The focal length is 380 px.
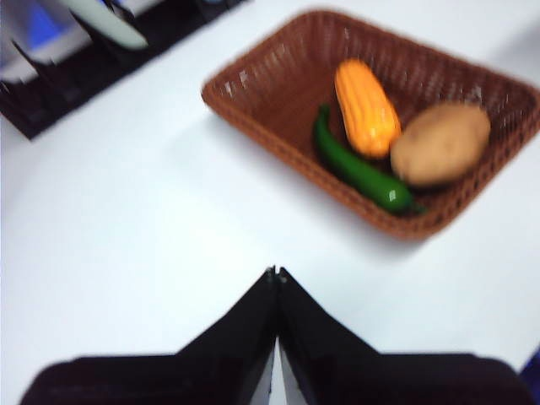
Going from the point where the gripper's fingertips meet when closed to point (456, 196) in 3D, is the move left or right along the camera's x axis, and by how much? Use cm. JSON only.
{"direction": "right", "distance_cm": 13.8}

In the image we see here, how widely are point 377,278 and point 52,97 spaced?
49.3 cm

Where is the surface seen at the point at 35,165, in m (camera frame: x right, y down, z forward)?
(-0.309, -0.048, 0.494)

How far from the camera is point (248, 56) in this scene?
43.0 centimetres

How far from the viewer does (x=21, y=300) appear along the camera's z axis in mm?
391

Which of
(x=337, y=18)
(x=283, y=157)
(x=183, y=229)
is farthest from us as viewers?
(x=337, y=18)

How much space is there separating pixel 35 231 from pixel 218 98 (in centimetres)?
25.8

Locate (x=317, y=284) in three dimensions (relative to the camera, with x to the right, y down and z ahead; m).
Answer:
(0.036, 0.072, 0.339)

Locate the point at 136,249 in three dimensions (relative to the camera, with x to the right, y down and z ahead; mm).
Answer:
(-145, 48, 397)

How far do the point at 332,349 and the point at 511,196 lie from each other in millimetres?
337

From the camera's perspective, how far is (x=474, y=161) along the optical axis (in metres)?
0.32

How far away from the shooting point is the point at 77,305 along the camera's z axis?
14.78 inches

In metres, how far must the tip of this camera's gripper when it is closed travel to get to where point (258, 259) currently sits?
0.23

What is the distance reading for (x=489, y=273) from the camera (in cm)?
31.6

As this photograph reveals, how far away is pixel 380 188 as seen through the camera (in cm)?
32.4

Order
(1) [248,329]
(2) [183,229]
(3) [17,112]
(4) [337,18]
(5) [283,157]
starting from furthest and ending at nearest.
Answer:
(3) [17,112]
(4) [337,18]
(2) [183,229]
(5) [283,157]
(1) [248,329]

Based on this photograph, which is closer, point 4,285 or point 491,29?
point 4,285

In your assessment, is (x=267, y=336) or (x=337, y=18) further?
(x=337, y=18)

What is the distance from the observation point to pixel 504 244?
0.33 metres

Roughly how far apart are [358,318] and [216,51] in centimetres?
41.8

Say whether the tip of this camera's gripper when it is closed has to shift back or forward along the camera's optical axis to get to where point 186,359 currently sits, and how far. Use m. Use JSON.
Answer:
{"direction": "back", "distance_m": 0.076}

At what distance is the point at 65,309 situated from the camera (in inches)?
14.81

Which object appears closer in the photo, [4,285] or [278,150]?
[278,150]

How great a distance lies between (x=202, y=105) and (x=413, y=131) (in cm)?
27.5

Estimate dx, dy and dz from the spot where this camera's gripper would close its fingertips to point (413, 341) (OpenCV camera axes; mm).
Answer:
(106, 81, 167)

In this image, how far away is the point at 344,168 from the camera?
1.167 ft

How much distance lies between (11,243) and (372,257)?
15.55 inches
